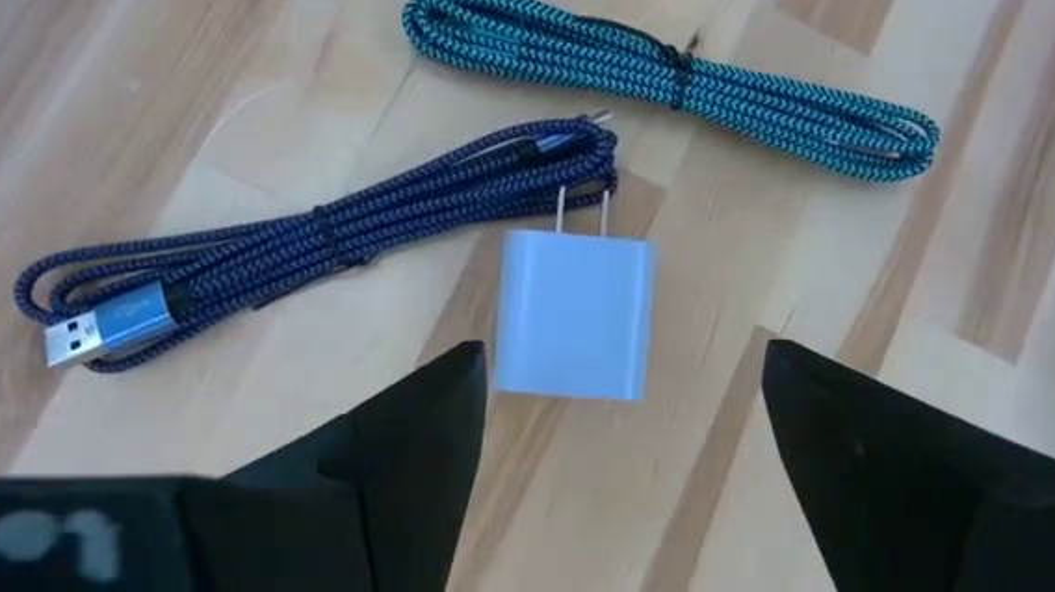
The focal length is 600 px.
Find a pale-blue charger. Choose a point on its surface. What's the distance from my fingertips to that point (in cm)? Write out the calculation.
Where the fingertips would meet: at (632, 369), depth ≈ 11.0 cm
Pale-blue charger: at (573, 312), depth ≈ 16.2 cm
Ahead = object depth - fingertip depth = 16.2 - 11.0 = 5.2 cm
Right of the fingertips ≈ -1.1 cm
Down from the fingertips ≈ -0.6 cm
Distance = sqrt(ahead^2 + right^2 + down^2) = sqrt(5.2^2 + (-1.1)^2 + (-0.6)^2) = 5.3 cm
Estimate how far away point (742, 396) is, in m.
0.187
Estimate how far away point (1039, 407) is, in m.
0.197
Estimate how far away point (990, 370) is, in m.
0.197
